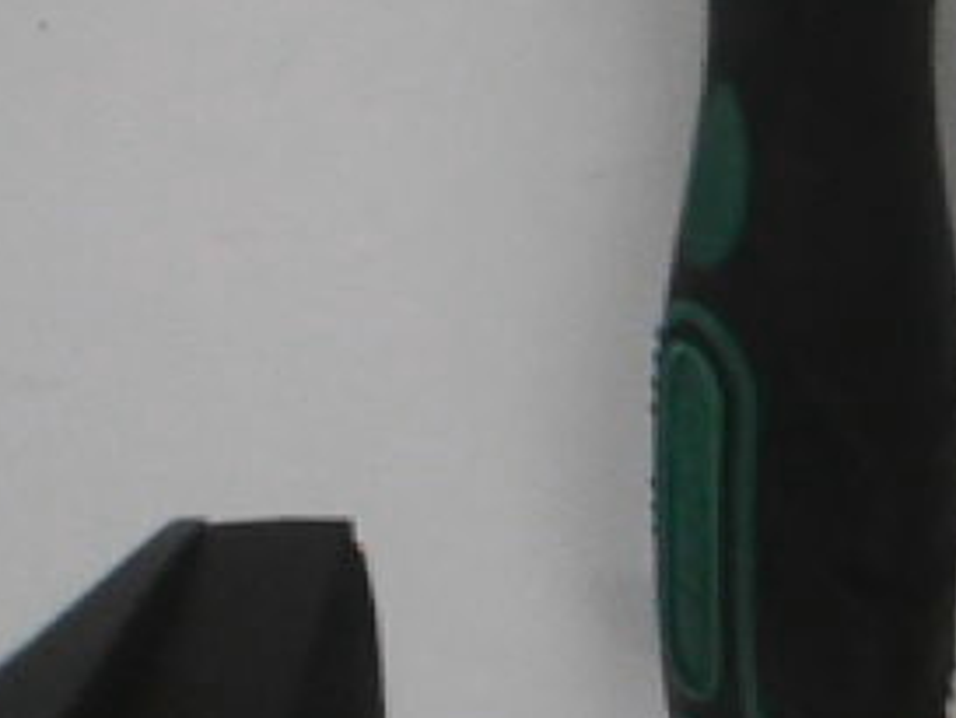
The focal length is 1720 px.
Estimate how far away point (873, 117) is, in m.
0.16
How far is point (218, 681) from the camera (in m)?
0.09
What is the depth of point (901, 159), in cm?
15.8
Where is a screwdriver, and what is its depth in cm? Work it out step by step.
Pixel: (810, 404)
Endpoints: (690, 156), (938, 164)
Apparent size = sqrt((938 - 690)^2 + (164 - 156)^2) = 248 px
True size: about 2.3 cm
Depth = focal length * true size / apparent size = 1720 * 2.3 / 248 = 16.0 cm
